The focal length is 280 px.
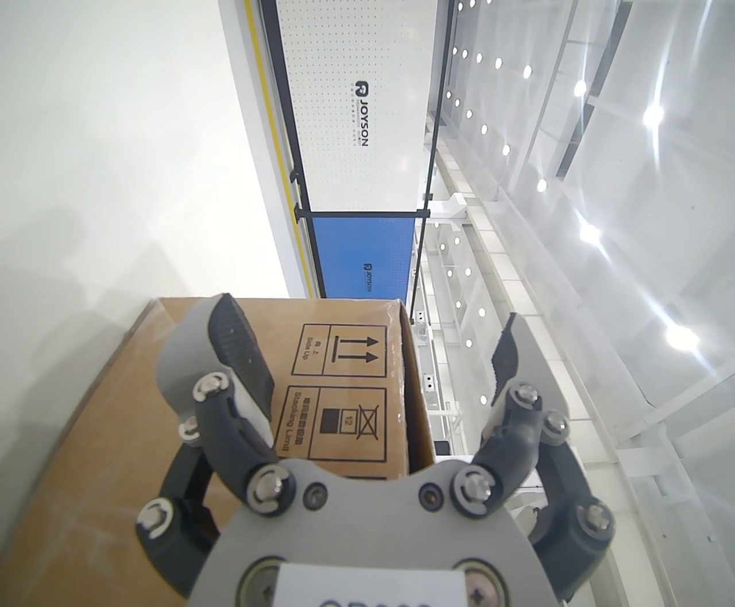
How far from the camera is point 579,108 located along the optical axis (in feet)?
25.775

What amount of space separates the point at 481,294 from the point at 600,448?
5.872 meters

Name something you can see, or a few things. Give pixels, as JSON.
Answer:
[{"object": "box", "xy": [338, 391]}]

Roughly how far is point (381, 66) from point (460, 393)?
380.03 inches

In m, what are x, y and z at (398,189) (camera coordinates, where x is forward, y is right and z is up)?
(2.208, 0.199, 0.924)

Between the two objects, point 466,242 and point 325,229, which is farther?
point 466,242

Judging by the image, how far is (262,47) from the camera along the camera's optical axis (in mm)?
1553

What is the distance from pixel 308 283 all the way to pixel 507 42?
13890mm

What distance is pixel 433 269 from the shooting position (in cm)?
1216.7

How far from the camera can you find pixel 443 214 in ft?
36.344

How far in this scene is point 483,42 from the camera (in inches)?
444.48

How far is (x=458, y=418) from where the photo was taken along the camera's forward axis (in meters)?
8.967

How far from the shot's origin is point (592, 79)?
720.9 cm

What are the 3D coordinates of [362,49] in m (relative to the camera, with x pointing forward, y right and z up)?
(1.594, -0.075, 1.549)

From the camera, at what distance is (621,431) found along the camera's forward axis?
21.694 ft

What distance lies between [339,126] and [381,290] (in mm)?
1580

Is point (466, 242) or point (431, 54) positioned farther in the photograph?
point (466, 242)

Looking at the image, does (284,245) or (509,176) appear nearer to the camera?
(284,245)
